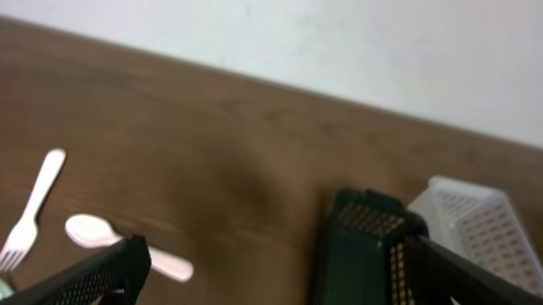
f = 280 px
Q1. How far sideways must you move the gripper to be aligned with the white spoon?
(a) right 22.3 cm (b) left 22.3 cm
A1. b

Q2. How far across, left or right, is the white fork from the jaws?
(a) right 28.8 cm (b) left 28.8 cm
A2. b

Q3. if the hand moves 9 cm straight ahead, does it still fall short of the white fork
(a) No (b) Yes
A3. b

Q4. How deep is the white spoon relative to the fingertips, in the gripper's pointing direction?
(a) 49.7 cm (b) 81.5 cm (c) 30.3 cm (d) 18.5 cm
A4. d

